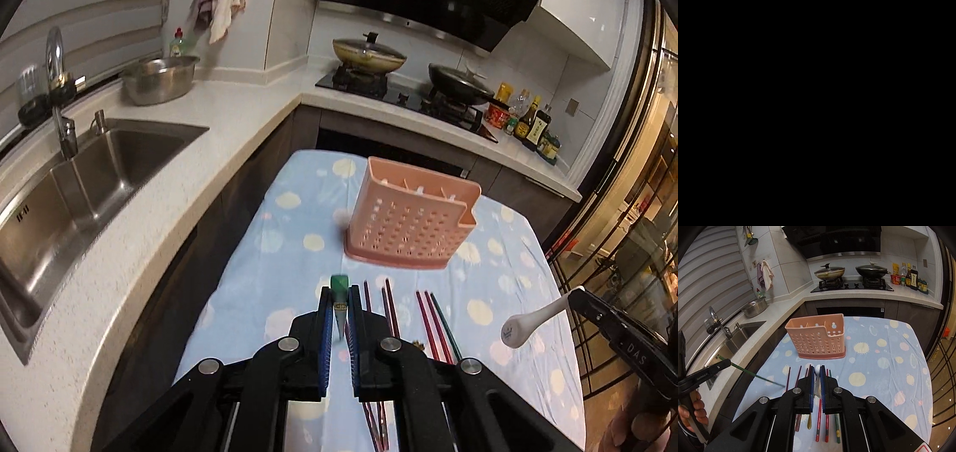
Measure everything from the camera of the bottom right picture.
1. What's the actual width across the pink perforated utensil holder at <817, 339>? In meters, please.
0.18 meters.
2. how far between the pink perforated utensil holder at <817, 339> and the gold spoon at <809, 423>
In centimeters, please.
25 centimeters.
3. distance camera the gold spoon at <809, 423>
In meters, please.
0.23 meters.
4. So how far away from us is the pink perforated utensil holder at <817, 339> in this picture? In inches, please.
13 inches.
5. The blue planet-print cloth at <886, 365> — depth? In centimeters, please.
31 centimeters.
